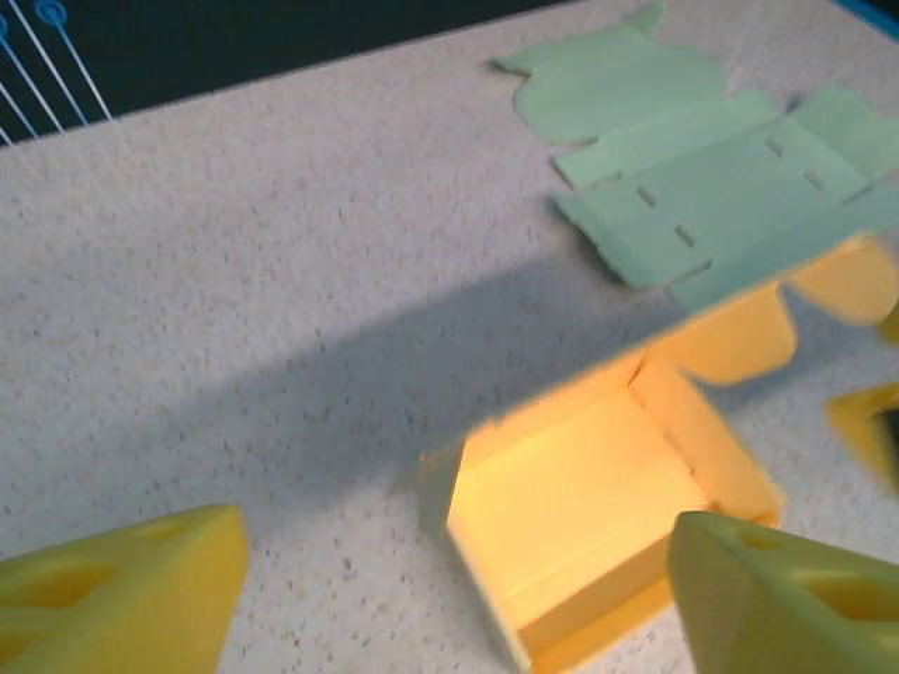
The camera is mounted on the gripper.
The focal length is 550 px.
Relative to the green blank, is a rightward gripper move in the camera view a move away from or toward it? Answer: toward
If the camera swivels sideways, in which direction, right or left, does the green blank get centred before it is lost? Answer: right
